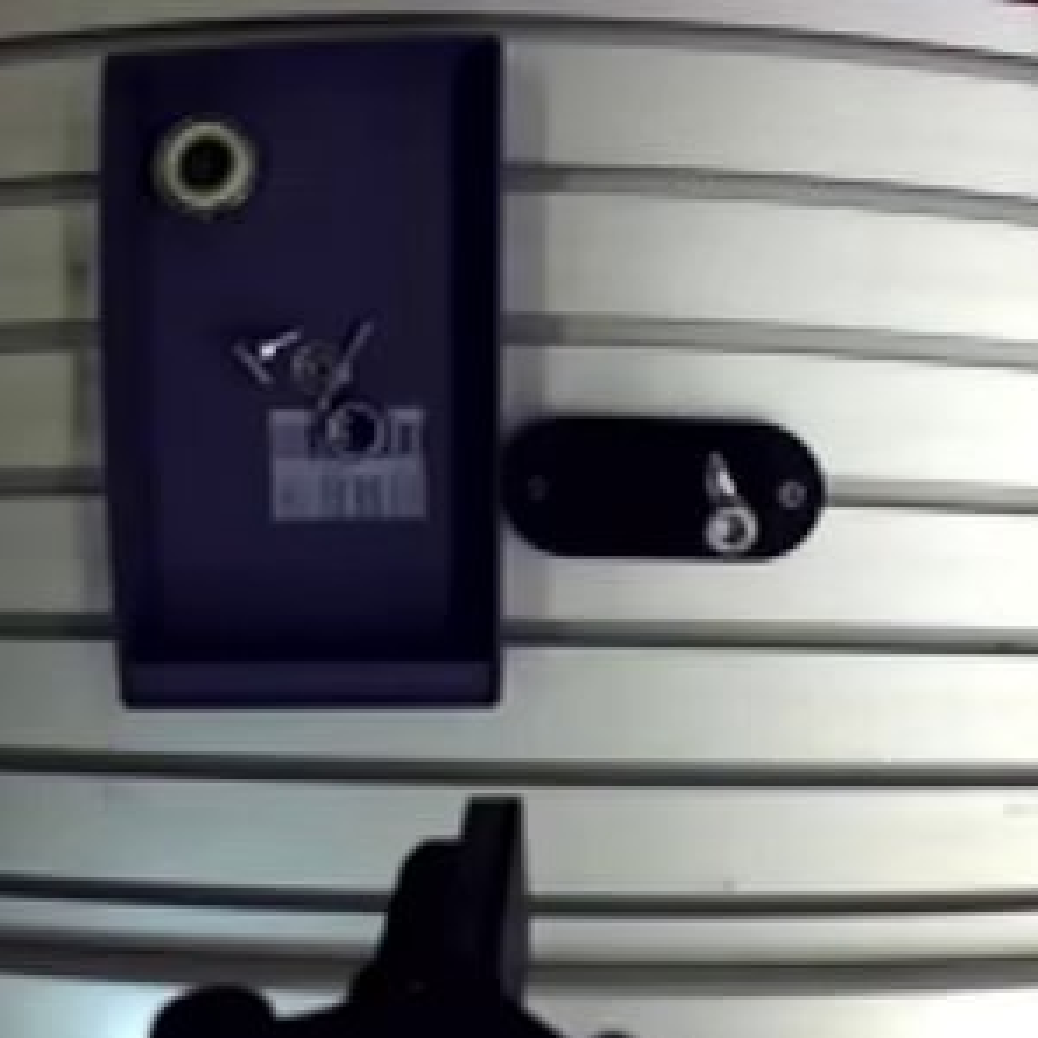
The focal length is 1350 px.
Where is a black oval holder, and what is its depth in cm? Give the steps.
Pixel: (630, 487)
Edge pixels: (503, 482), (821, 493)
Size in pixels = sqrt((821 - 503)**2 + (493 - 482)**2) = 318 px
Real size ~ 10.3 cm
Depth = focal length * real size / size in pixels = 1350 * 10.3 / 318 = 43.7 cm
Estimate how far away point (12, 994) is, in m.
0.461
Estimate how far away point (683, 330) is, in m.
0.433
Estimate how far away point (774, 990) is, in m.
0.484
